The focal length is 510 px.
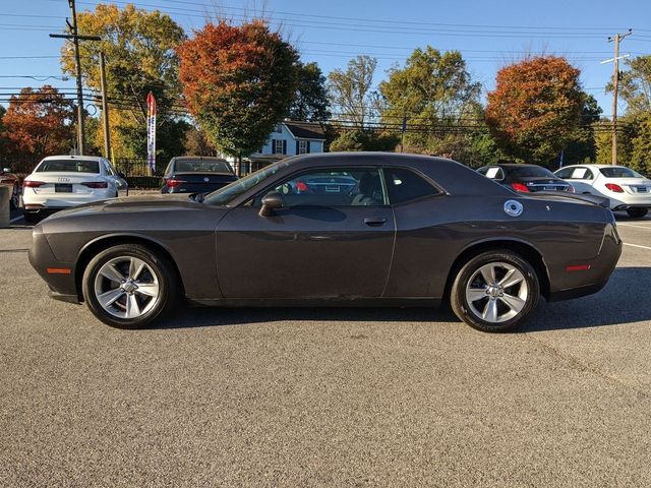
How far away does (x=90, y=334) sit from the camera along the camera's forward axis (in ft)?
14.0

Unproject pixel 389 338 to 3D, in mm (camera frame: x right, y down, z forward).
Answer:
(535, 792, 4332)

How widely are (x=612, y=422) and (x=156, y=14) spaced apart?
153 ft

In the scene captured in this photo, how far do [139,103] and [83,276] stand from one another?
36.7 metres

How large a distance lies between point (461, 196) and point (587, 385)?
1.81 metres

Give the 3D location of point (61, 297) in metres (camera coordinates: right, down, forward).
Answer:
(-2.29, 0.46, 4.46)

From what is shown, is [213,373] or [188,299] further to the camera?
[188,299]

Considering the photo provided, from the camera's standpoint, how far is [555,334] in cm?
454

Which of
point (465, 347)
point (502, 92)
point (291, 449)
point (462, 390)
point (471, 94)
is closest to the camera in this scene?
point (291, 449)

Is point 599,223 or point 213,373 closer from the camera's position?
point 213,373

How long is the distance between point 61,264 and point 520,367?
378 cm

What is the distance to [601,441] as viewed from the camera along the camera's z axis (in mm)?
2809

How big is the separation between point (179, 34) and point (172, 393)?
149 feet

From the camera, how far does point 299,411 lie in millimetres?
3076

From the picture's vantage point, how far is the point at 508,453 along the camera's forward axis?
267 centimetres

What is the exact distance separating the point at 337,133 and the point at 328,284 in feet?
202

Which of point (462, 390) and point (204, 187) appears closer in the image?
point (462, 390)

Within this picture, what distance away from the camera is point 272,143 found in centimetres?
5822

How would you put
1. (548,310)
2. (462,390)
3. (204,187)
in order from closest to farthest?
(462,390) → (548,310) → (204,187)

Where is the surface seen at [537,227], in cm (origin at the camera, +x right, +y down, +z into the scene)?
(185, -15, 448)

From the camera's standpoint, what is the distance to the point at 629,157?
35031mm

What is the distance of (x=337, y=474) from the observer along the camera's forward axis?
8.08 feet

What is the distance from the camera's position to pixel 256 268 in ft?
14.1
